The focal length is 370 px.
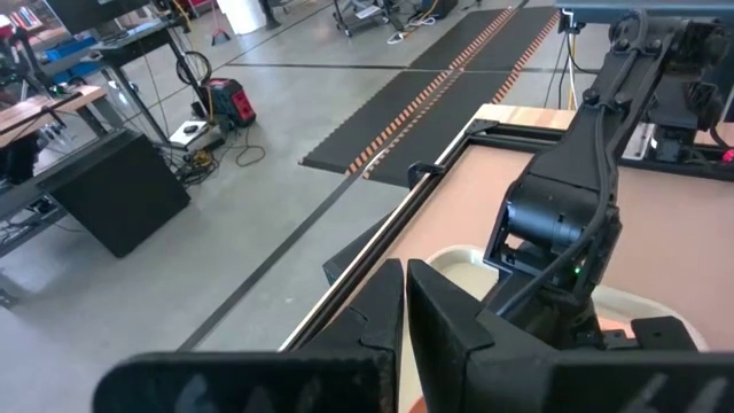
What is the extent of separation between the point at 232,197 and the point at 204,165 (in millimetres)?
738

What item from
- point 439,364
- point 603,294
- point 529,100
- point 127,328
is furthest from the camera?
point 529,100

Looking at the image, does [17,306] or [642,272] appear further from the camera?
[17,306]

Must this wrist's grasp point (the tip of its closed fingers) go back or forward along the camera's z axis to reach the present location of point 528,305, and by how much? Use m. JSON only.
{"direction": "forward", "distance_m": 0.175}

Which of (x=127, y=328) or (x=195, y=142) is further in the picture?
(x=195, y=142)

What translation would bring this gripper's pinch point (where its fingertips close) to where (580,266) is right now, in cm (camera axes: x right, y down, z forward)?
(14.6, 2.2, 16.3)

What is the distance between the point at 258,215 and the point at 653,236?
245.6cm

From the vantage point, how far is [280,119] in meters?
3.842

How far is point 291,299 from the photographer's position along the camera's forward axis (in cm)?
201.4

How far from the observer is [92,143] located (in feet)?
9.012

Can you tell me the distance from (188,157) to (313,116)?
124.4cm

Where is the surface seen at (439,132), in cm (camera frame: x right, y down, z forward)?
(53.7, -60.9, 287.4)

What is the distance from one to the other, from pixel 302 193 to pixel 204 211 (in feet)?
2.714

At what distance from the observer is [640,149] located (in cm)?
74.2

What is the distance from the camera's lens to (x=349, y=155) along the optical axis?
2.974m

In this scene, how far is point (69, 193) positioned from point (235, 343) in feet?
5.056

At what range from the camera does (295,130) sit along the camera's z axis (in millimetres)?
3571

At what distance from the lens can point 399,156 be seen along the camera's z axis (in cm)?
277.2

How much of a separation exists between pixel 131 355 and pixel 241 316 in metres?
0.631

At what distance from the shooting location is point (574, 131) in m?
0.305

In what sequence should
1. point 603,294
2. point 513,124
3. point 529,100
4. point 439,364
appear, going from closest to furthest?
point 439,364 < point 603,294 < point 513,124 < point 529,100

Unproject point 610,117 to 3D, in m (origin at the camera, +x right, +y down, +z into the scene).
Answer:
(0.198, -0.077, 0.303)

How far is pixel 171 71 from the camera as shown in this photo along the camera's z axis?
4.774m

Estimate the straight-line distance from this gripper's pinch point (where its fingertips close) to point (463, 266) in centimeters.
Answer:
52.8

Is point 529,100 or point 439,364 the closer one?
point 439,364

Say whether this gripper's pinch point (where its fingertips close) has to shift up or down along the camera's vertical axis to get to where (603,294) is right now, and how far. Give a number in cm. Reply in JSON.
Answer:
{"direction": "down", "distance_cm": 9.3}

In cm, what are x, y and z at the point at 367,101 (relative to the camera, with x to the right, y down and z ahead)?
(-2.8, -106.8, 361.5)
